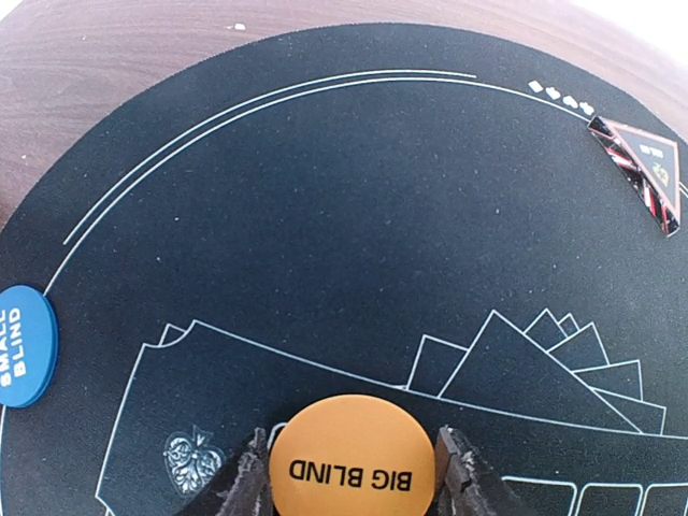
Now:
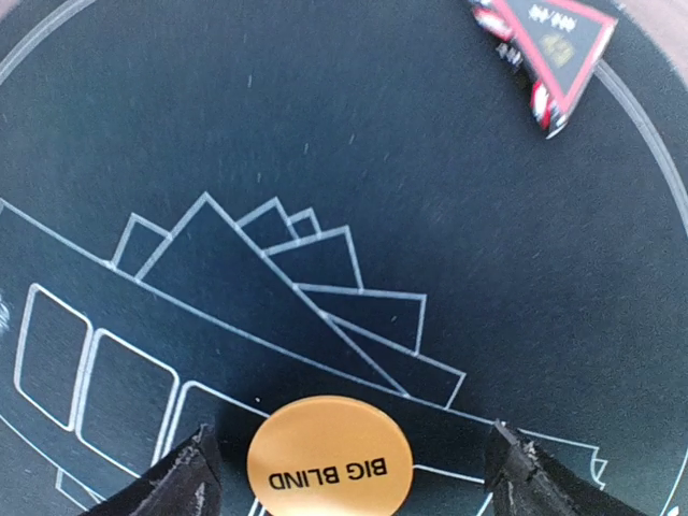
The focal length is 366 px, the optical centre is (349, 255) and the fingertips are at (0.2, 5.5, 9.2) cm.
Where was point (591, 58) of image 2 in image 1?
[677, 177]
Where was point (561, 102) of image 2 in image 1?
[676, 215]
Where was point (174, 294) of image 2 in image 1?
[479, 401]
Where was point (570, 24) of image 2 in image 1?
[660, 154]
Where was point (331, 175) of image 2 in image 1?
[574, 285]
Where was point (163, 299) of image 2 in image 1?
[470, 408]
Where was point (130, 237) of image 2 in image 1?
[424, 357]
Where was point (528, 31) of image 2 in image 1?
[644, 164]
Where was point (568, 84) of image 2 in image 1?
[673, 200]
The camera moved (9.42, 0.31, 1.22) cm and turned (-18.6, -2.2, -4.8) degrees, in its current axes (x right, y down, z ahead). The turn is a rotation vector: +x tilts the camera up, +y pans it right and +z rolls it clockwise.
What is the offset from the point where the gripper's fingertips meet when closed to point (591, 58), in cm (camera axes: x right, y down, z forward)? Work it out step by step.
Match in image 1: (677, 177)
Lens distortion: too large to triangulate
Depth ≈ 9.7 cm
Right of the camera ≈ 8.6 cm
Down from the camera ≈ -7.0 cm
Offset = (right, down, depth) - fingertips = (8.6, -7.0, 9.7) - (0.2, 5.5, 9.2) = (8.4, -12.5, 0.5) cm
Would closing now pinch that exact spot? no
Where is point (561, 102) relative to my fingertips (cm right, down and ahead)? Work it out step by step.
Match in image 1: (676, 215)
Lens distortion: too large to triangulate
Depth ≈ 9.5 cm
Right of the camera ≈ 6.7 cm
Down from the camera ≈ -4.8 cm
Offset = (right, down, depth) - fingertips = (6.7, -4.8, 9.5) - (0.2, 5.5, 9.2) = (6.5, -10.3, 0.3) cm
Would closing now pinch that exact spot? no
